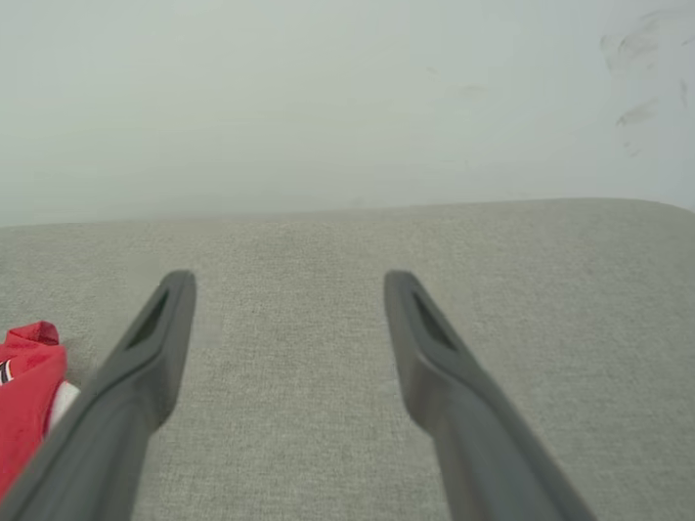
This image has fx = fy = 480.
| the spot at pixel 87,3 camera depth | 0.55 m |
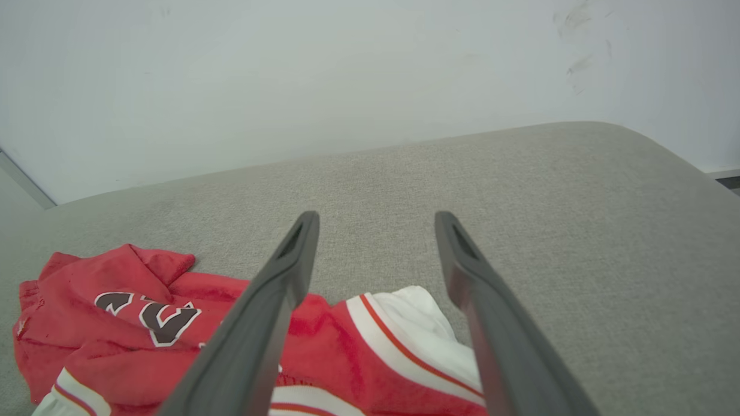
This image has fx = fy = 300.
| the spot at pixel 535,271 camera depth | 0.23 m |
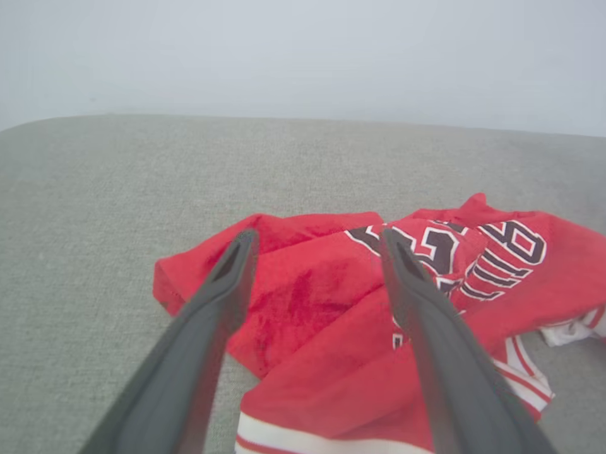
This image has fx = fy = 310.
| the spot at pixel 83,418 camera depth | 0.18 m |
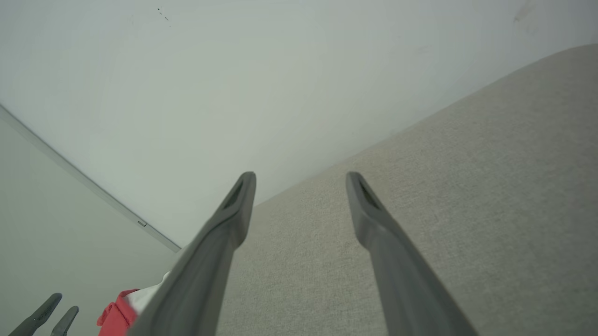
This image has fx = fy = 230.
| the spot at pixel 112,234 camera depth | 0.89 m |
